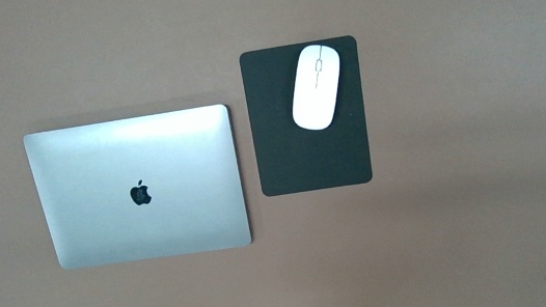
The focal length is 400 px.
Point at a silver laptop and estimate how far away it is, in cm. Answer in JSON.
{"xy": [144, 187], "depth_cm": 59.4}
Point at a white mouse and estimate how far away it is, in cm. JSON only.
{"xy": [318, 70], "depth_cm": 54.3}
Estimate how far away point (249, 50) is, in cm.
55.9
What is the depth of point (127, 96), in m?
0.574
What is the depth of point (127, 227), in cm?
60.9
